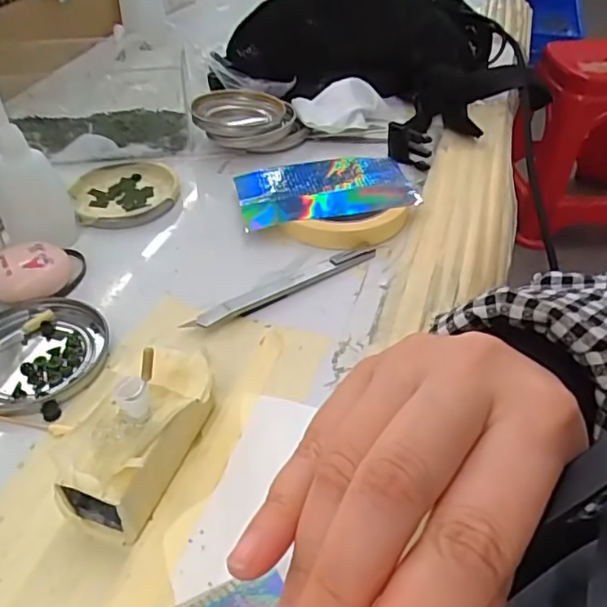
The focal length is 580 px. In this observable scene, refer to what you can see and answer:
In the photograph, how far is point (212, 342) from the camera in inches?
12.76

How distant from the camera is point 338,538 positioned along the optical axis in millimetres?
134

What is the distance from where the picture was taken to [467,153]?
18.98 inches

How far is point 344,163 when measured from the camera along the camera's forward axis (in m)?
0.436

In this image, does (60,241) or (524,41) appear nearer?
(60,241)

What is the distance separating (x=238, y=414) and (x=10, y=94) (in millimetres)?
410

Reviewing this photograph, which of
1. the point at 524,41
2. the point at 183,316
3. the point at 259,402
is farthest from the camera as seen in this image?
the point at 524,41

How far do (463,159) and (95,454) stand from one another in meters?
0.367

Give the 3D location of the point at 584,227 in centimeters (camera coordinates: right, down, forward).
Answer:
(78.4, -21.3, 161.9)

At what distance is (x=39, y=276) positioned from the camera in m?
0.341

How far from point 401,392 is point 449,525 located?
1.48 inches

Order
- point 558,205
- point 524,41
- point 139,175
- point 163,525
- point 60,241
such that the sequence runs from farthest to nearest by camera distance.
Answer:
point 558,205
point 524,41
point 139,175
point 60,241
point 163,525

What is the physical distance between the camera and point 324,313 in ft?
1.136

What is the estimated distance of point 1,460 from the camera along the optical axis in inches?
10.68

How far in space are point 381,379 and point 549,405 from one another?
45 millimetres

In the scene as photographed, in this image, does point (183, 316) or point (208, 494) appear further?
point (183, 316)

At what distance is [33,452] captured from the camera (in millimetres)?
275

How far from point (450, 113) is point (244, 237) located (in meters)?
0.246

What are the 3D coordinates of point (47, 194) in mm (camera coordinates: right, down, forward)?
(-166, -71, 376)

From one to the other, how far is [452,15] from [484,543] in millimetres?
568

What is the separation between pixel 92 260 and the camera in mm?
386

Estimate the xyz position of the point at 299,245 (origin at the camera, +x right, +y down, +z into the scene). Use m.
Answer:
(-0.002, -0.039, 0.393)

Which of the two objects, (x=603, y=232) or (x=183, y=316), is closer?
(x=183, y=316)
